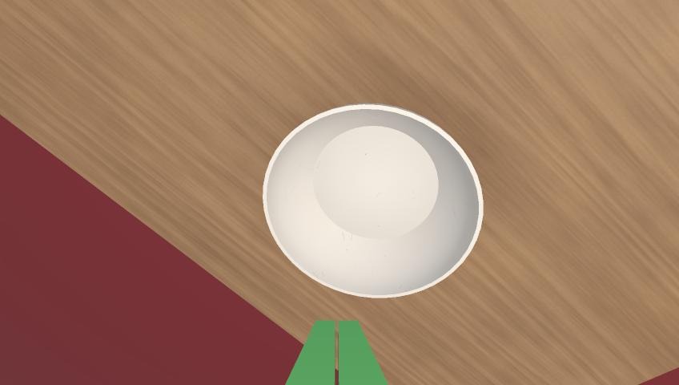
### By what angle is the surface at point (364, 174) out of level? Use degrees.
around 0 deg

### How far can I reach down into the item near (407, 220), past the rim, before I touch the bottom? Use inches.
around 1.0 inches

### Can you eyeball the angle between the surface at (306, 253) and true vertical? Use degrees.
around 23 deg

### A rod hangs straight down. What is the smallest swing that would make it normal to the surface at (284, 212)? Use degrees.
around 62 deg

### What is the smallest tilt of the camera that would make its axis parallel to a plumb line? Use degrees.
around 29 deg

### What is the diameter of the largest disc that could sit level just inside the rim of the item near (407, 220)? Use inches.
around 3.4 inches

